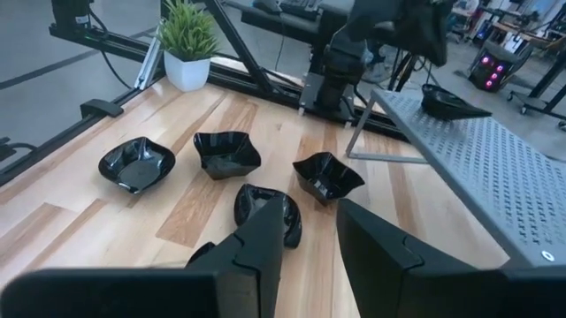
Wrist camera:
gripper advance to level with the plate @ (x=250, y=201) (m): 0.23
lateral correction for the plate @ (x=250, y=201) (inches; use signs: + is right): -2
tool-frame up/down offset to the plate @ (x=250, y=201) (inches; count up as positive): -5
